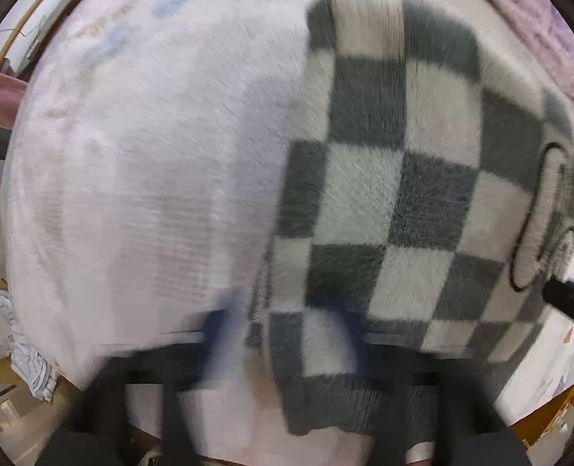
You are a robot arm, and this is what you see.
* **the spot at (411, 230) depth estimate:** 11.4 cm
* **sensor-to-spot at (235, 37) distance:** 11.9 cm
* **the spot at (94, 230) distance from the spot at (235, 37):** 16.5 cm
